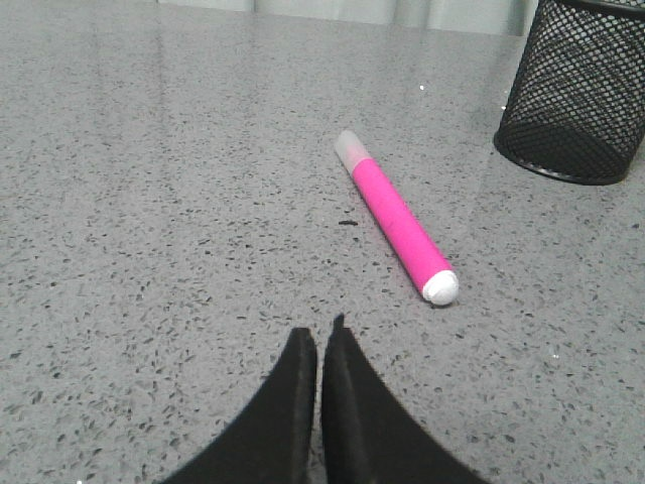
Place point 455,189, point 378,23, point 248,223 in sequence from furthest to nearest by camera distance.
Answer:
point 378,23, point 455,189, point 248,223

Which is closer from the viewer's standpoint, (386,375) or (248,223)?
(386,375)

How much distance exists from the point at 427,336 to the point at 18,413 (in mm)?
133

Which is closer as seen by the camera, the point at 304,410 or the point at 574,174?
the point at 304,410

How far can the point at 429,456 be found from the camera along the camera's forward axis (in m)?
0.07

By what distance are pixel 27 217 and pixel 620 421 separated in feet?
0.79

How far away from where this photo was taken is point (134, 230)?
0.22 meters

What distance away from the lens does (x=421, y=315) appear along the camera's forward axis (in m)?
0.19

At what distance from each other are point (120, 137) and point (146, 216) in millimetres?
85

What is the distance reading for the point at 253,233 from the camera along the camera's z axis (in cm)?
22.5

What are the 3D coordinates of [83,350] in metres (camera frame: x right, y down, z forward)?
(-0.079, 0.042, 0.165)

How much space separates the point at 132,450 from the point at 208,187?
0.14 m

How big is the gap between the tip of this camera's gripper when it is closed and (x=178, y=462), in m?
0.06

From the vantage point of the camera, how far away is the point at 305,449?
69mm

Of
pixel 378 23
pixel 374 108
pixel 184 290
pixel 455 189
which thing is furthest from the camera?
pixel 378 23

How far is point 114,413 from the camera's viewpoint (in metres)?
0.15

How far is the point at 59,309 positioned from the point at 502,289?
0.17 metres

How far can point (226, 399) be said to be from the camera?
0.15 meters

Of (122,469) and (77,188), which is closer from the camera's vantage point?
(122,469)

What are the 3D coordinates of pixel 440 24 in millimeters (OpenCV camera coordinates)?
(136, -228, 578)

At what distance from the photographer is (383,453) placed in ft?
0.22

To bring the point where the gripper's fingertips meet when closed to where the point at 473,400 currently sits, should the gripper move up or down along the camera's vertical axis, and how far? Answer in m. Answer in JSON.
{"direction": "down", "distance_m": 0.025}

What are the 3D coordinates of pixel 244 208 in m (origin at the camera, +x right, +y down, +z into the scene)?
(-0.038, -0.007, 0.241)

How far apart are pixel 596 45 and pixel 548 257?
0.12m

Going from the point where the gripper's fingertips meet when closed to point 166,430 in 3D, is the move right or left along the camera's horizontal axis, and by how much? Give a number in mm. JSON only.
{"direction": "left", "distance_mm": 45}

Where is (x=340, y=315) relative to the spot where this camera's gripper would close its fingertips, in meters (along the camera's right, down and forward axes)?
(0.007, 0.002, 0.071)

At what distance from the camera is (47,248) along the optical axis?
20.4cm
